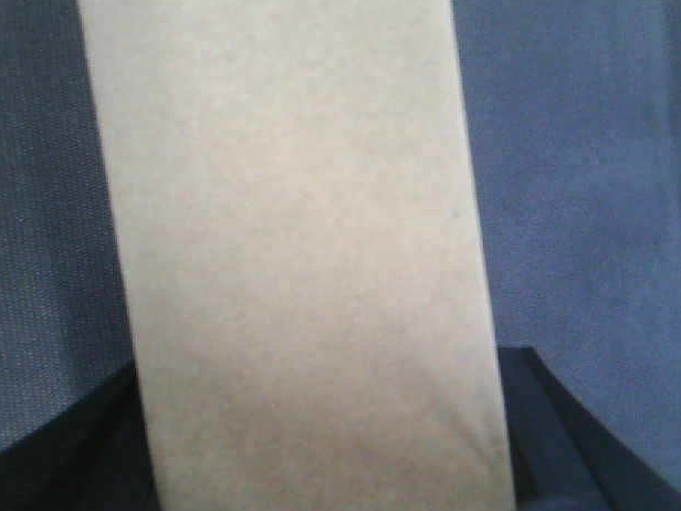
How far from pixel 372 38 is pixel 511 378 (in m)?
0.057

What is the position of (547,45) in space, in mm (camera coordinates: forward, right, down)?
(314, 119, -121)

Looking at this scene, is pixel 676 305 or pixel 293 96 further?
pixel 676 305

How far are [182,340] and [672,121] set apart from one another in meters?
0.406

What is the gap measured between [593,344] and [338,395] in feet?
0.990

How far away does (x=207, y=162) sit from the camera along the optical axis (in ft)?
0.258

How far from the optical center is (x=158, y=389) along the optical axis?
8.1 cm

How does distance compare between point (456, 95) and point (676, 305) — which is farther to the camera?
point (676, 305)

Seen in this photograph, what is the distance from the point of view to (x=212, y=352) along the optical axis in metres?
0.080

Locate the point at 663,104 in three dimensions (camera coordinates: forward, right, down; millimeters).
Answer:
(363, 213, -100)

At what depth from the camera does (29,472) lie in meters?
0.068

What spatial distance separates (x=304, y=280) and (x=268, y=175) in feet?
0.053

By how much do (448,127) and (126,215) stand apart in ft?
0.161

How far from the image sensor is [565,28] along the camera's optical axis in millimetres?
319

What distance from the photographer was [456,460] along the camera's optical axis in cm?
7.9

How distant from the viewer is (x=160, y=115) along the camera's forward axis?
0.257 ft

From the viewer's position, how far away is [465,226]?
3.19 inches

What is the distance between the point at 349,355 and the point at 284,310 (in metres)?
0.011

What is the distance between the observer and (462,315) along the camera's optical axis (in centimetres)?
8.1

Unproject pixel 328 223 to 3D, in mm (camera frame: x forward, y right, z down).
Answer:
(79, -2, -5)
